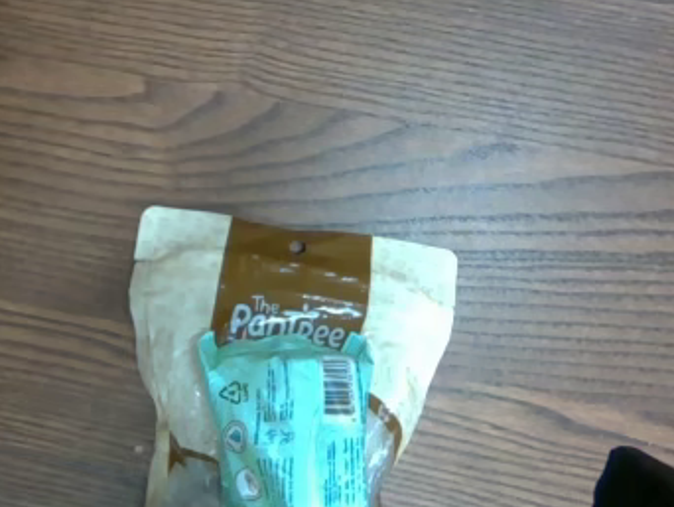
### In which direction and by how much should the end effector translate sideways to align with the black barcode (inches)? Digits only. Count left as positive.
-1.0

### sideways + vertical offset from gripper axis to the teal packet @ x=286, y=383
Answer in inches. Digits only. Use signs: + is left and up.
(-0.1, -3.7)

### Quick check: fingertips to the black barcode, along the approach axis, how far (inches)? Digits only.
6.1

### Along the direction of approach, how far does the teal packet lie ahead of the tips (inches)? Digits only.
5.7

